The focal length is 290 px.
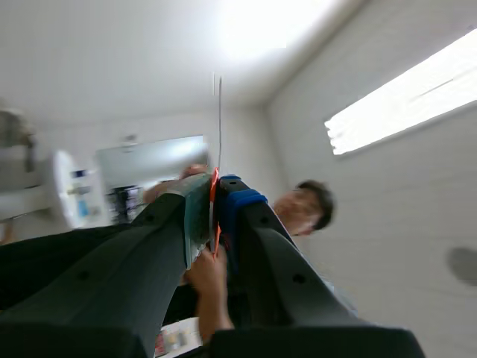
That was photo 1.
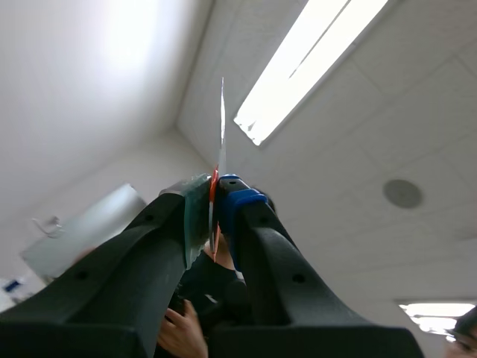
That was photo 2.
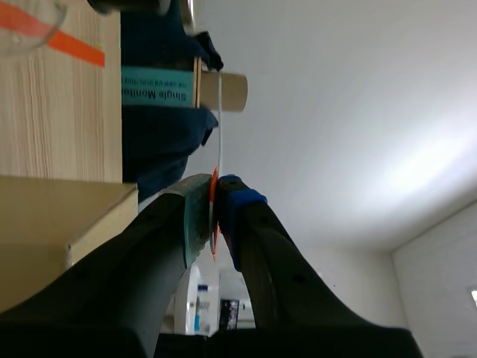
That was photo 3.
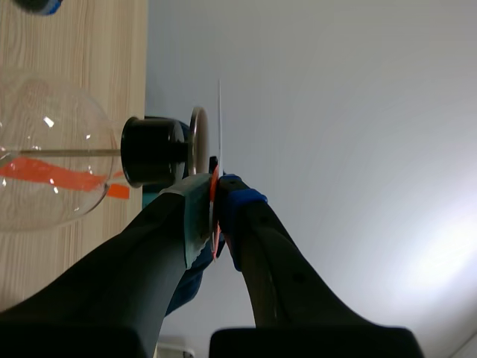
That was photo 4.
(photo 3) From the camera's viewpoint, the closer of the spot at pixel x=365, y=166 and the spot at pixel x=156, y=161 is the spot at pixel x=156, y=161.
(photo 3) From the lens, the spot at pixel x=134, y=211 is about 0.21 m away.
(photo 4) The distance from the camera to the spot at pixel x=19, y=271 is 0.23 m.
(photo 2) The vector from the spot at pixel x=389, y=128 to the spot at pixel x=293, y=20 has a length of 0.66 m.
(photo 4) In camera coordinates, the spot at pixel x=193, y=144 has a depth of 0.14 m.
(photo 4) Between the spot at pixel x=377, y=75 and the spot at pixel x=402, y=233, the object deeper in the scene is the spot at pixel x=402, y=233.
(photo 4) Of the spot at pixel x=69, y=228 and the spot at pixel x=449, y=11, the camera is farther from the spot at pixel x=449, y=11.
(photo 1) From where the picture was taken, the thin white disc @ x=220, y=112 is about 2.54 m away.
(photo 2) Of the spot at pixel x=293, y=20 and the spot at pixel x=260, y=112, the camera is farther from the spot at pixel x=260, y=112.
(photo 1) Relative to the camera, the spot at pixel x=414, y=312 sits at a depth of 1.68 m.
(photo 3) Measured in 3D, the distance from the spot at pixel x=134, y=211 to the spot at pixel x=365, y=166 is 1.49 m.
